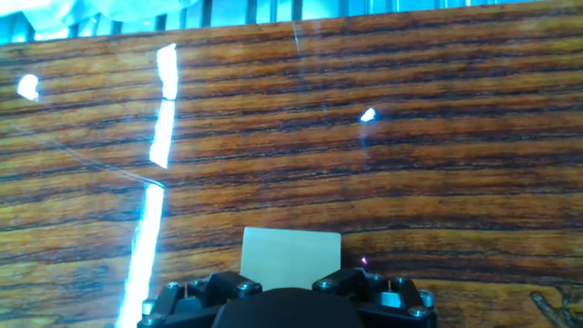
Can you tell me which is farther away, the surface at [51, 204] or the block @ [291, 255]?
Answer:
surface at [51, 204]
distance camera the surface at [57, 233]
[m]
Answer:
0.32
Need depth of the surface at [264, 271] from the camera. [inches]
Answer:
10
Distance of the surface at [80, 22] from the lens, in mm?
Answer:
367
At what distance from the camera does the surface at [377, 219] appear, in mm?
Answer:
307
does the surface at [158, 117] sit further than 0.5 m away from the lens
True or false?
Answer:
false
